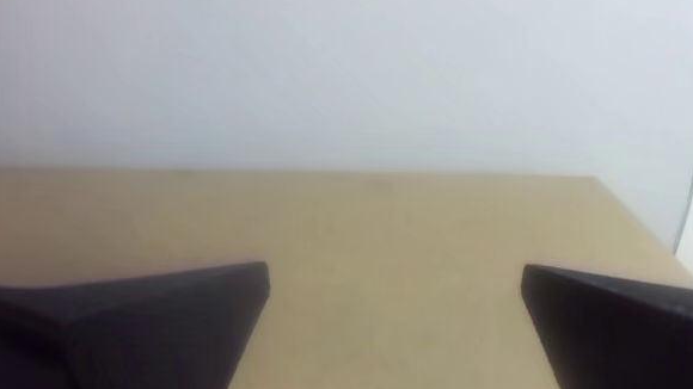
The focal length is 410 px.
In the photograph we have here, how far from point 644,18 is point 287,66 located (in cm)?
62.2

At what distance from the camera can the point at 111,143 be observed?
0.766m

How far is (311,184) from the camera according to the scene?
1.792 feet

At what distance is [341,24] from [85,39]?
1.807 ft

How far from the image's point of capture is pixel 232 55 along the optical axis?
65.7 centimetres

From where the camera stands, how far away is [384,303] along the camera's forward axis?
313 millimetres

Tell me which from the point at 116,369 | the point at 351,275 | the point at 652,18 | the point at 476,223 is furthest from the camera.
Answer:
the point at 652,18

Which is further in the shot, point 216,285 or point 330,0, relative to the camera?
point 330,0

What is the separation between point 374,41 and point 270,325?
476mm

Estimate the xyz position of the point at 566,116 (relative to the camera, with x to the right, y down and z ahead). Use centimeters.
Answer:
(36.8, -13.0, 60.9)

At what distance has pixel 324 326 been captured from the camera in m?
0.293

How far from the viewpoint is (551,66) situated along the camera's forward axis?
58.2 centimetres

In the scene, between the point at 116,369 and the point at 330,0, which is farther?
the point at 330,0

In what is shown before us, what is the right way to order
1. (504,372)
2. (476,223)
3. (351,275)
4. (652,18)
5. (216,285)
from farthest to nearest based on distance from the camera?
(652,18) → (476,223) → (351,275) → (504,372) → (216,285)

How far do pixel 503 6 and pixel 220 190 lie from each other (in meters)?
0.504

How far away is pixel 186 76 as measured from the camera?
2.246ft

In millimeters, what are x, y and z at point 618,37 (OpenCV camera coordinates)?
(448, -261, 538)

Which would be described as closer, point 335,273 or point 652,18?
point 335,273

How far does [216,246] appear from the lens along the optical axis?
406 millimetres

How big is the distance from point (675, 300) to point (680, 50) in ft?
2.494

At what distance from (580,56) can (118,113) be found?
86.9 cm

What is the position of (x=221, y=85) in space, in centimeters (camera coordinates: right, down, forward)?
(-22.3, -18.7, 68.1)

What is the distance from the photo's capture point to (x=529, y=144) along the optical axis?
64.0 centimetres
